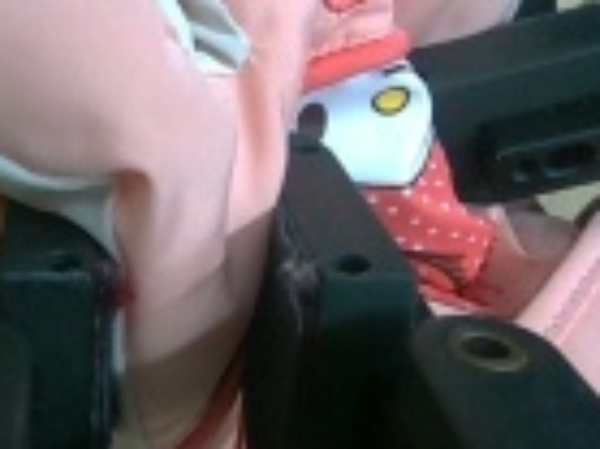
depth from camera for the point at (92, 110)
[A] 3.9 cm [B] 13.5 cm [C] 7.2 cm
[C] 7.2 cm
How far away does the point at (166, 347) sit from the point where this was shot?
[A] 16.9 cm [B] 8.8 cm
[B] 8.8 cm
Which of these is closer to the viewer: the point at (451, 105) or the point at (114, 239)?
[A] the point at (451, 105) [B] the point at (114, 239)
[B] the point at (114, 239)
Is the camera more than 3 cm away from the point at (144, 84)?
[A] No [B] Yes
[B] Yes
